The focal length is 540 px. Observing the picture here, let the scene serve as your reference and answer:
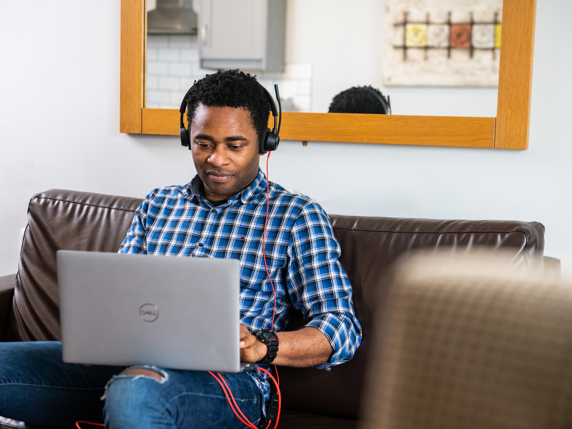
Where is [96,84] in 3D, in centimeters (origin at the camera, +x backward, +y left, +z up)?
(-201, 70, 48)

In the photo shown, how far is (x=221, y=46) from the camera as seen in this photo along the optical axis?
70.9 inches

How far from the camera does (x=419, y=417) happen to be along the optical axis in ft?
1.15

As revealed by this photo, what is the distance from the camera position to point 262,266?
4.32 ft

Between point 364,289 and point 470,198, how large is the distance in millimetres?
480

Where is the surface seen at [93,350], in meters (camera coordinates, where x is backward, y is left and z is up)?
(-0.99, 0.35, -0.25)

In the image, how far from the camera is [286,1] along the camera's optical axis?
1.70 m

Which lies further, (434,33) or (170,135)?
(170,135)

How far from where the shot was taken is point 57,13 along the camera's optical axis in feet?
6.72

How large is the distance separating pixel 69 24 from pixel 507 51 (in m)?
1.54

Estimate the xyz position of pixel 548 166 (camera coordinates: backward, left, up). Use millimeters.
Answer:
(-1505, -726, 132)

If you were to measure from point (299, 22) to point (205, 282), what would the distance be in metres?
1.06

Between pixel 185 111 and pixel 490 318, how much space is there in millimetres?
1356

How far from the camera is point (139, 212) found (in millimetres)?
1543

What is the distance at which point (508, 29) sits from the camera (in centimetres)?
147

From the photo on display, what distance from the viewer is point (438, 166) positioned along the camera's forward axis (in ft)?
5.28

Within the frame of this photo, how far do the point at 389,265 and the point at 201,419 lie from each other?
58cm

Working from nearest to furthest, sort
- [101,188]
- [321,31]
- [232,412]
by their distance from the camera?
[232,412] < [321,31] < [101,188]

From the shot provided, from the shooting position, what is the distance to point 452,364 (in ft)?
1.14

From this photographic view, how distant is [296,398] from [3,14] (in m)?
1.84

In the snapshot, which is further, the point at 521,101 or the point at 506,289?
the point at 521,101

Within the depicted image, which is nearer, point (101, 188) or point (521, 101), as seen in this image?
point (521, 101)

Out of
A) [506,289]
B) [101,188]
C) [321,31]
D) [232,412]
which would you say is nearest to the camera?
[506,289]
